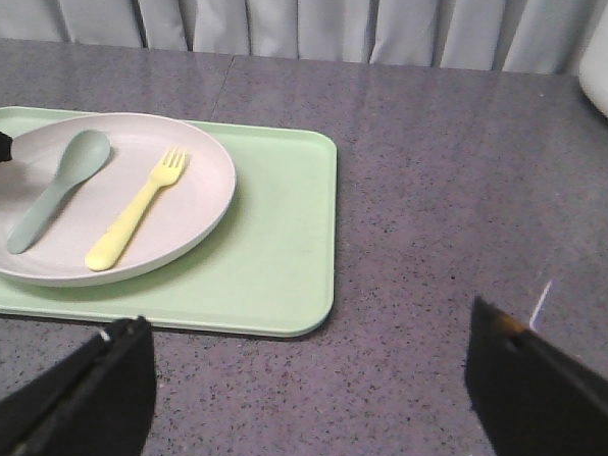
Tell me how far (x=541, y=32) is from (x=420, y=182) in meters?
0.335

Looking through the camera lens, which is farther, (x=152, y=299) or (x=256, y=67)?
(x=256, y=67)

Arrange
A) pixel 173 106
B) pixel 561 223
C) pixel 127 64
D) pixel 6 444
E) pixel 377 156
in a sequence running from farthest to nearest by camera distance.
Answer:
pixel 127 64, pixel 173 106, pixel 377 156, pixel 561 223, pixel 6 444

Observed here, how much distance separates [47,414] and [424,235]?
387mm

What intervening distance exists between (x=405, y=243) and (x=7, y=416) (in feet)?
1.229

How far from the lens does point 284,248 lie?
41.1cm

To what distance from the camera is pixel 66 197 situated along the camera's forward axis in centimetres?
44.4

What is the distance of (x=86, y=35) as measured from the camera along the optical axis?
2.292 feet

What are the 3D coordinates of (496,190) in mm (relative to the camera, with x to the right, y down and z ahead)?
(187, -37, 492)

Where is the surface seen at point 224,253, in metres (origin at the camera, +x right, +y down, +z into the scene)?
(-0.063, 0.020, 0.403)

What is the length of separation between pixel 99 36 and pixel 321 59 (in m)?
0.313

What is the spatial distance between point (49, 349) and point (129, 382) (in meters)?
0.269

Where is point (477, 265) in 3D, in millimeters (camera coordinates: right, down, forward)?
(141, 30, 411)

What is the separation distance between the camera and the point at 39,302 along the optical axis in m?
0.356

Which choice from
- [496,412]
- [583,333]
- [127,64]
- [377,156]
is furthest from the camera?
[127,64]

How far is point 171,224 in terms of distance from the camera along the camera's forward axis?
425 mm

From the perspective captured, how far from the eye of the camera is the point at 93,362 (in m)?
0.092

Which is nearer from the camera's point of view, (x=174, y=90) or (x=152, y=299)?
(x=152, y=299)

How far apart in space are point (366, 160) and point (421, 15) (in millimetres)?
263

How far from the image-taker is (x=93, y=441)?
0.290ft

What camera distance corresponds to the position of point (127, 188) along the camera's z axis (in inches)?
18.05

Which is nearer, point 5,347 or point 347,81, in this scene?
point 5,347

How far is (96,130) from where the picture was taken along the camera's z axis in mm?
498
